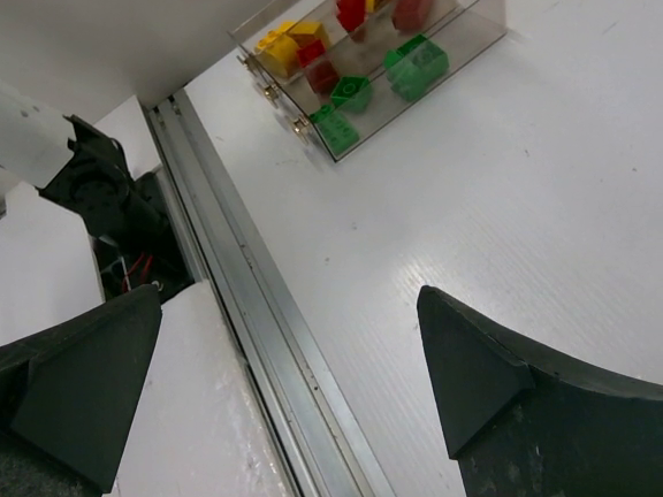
Query: The red lego seen at 411,13 within 0.73 m of the fingers' ends?
Result: Yes.
Query: What's the left-right separation from the fingertips to the green lego seen at 359,93?
Result: About 0.055 m right.
